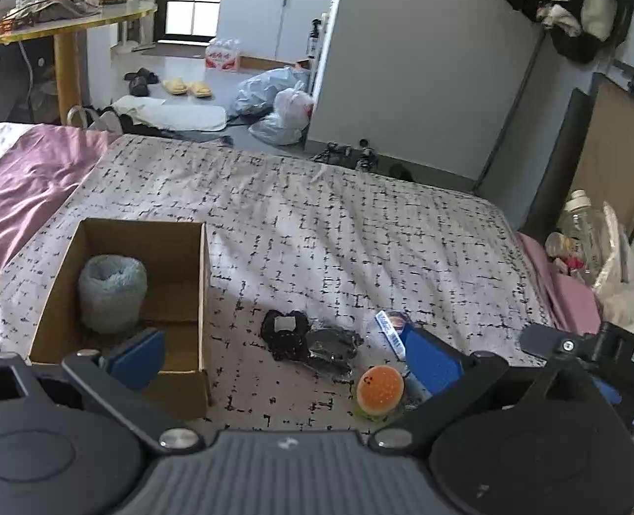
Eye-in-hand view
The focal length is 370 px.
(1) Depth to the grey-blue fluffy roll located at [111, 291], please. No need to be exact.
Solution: In this image, the depth of the grey-blue fluffy roll located at [111, 291] is roughly 32 centimeters.
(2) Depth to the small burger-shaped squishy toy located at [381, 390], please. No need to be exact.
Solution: In this image, the depth of the small burger-shaped squishy toy located at [381, 390] is roughly 36 centimeters.
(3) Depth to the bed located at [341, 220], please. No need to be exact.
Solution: In this image, the depth of the bed located at [341, 220] is roughly 61 centimeters.
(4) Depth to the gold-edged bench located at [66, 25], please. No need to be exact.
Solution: In this image, the depth of the gold-edged bench located at [66, 25] is roughly 54 centimeters.
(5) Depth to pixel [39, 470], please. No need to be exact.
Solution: In this image, the depth of pixel [39, 470] is roughly 4 centimeters.
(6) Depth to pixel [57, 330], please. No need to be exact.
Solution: In this image, the depth of pixel [57, 330] is roughly 28 centimeters.
